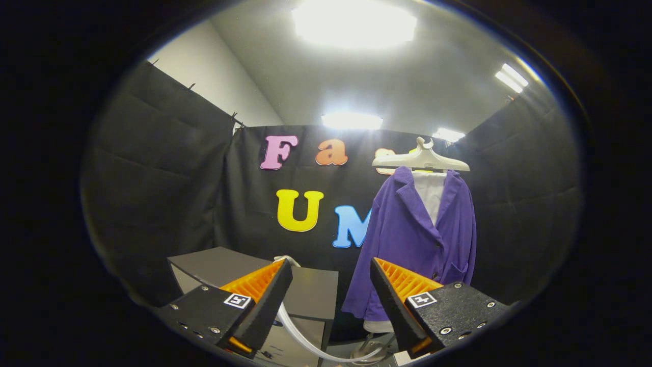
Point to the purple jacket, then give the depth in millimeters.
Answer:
(407, 229), 452 millimeters

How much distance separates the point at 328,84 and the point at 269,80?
775 millimetres

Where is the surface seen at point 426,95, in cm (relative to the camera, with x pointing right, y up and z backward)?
(132.4, 150.9, -165.7)

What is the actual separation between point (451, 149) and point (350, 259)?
4.194 ft

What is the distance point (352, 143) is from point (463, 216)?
3.083ft

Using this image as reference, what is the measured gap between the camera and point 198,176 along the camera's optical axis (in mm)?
803

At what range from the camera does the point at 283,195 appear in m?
1.060

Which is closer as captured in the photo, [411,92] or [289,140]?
[289,140]

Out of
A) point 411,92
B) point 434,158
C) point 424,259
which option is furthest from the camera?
point 411,92

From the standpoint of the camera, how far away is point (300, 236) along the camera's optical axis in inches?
39.41

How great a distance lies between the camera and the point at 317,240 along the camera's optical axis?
996 millimetres

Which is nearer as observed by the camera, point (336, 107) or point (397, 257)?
point (397, 257)

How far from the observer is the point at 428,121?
2.224m

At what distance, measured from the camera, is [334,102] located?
2.122m

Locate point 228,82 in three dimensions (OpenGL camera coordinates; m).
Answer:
(-0.977, 1.193, -1.040)

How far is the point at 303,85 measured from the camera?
5.732 feet

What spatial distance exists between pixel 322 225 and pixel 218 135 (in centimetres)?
103.5

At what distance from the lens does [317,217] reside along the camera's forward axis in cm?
104.0
